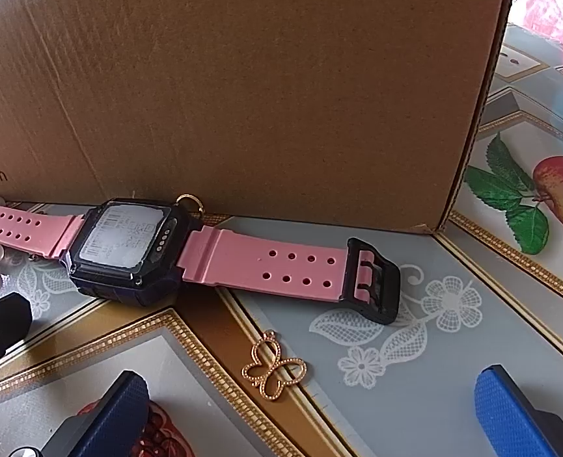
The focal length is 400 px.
Determine whether the surface at (185, 446) or the surface at (109, 356) is closer to the camera.
=> the surface at (185, 446)
camera to the surface at (142, 177) distance pls
In meters, please.
=> roughly 0.151 m
camera to the surface at (67, 26) distance pls
In meters, please.
=> roughly 0.100 m
Could you tell me how far apart the surface at (122, 51) and the surface at (142, 177) really are, in meters?
=> roughly 0.056 m
is the surface at (122, 51) more distant from the lens than the surface at (500, 420)
=> yes
